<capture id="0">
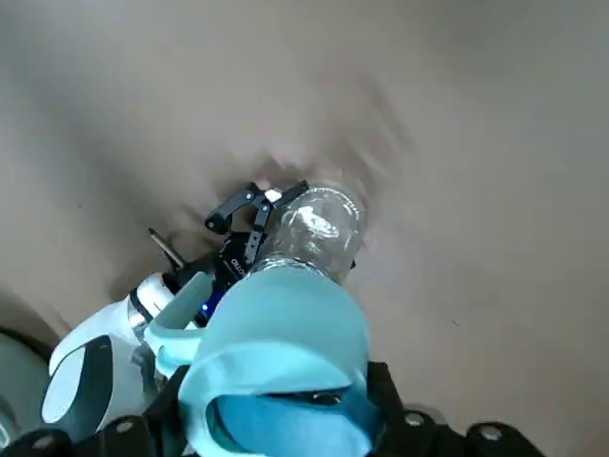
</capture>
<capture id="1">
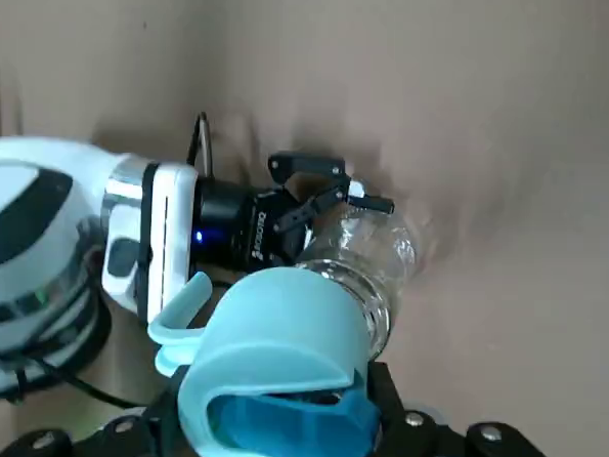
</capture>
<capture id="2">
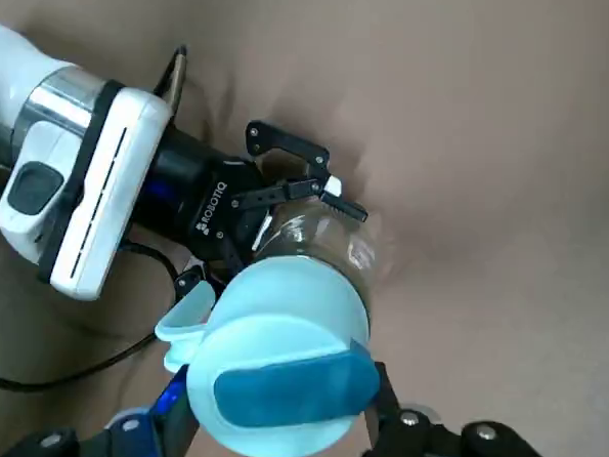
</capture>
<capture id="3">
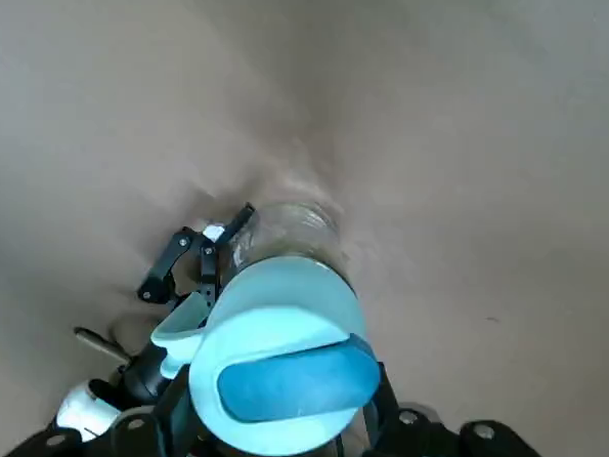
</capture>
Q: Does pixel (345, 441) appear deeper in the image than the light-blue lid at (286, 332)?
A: yes
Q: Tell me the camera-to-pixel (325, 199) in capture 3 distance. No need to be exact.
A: 32 centimetres
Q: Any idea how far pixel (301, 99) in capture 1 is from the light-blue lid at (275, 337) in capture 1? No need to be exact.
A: 27 centimetres
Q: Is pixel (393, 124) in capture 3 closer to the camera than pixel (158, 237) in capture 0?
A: yes
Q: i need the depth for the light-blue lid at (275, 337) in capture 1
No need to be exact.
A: 11 centimetres
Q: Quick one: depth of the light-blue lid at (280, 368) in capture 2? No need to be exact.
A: 12 centimetres
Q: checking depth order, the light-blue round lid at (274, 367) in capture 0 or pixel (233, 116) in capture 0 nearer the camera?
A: the light-blue round lid at (274, 367) in capture 0
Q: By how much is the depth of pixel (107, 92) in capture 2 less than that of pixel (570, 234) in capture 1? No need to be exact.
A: 12 centimetres
